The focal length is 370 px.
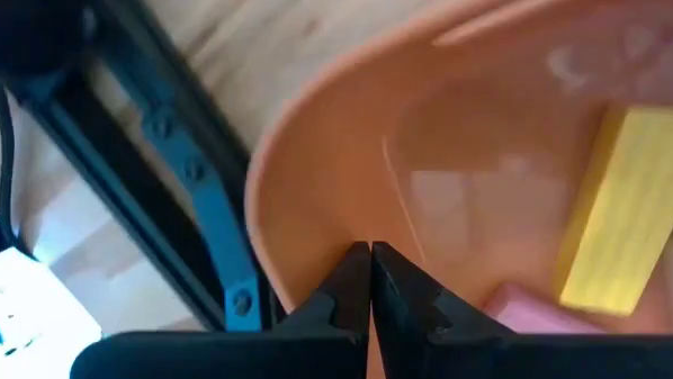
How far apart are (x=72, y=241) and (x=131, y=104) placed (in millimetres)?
120

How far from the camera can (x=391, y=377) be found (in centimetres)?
8.0

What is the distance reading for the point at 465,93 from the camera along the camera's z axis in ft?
0.446

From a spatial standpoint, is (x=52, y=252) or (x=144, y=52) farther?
(x=52, y=252)

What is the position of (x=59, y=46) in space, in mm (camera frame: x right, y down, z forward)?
(-101, -52, 133)

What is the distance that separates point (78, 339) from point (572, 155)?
0.358 metres

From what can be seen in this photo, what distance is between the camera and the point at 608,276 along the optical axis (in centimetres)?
13.1

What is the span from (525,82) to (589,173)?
4.1 cm

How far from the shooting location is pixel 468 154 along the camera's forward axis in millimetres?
144

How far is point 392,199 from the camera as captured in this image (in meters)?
0.153

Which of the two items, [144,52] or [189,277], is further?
[189,277]

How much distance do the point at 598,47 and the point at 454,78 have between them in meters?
0.046

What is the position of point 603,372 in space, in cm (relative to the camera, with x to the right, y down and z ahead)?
(2.7, 1.8, 3.5)

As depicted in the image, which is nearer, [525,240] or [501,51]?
[501,51]

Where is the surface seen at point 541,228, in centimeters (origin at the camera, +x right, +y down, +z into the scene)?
(8.3, 1.6, 14.5)

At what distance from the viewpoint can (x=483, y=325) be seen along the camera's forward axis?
6.0cm

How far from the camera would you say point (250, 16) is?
14.9 centimetres

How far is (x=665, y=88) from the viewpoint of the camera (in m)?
0.118

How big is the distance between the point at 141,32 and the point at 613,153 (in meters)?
0.182

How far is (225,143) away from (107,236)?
0.116 metres

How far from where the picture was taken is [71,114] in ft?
0.559

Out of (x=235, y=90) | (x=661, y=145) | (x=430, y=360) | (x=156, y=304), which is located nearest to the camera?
(x=430, y=360)

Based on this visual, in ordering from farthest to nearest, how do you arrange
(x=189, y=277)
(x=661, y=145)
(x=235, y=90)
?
(x=189, y=277) > (x=235, y=90) > (x=661, y=145)
